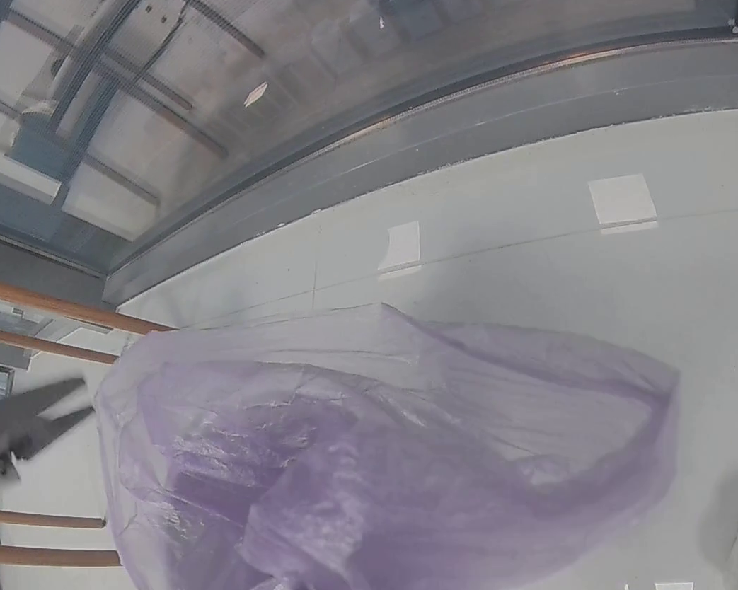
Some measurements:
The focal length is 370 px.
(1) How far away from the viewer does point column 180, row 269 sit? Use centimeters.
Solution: 77.8 cm.
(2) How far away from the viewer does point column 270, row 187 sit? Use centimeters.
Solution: 60.5 cm.
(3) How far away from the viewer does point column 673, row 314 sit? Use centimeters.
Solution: 29.1 cm.
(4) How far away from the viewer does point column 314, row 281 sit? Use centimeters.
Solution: 53.6 cm.
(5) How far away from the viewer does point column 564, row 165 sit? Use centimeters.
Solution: 40.6 cm.
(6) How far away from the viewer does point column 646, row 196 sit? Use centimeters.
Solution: 34.4 cm.
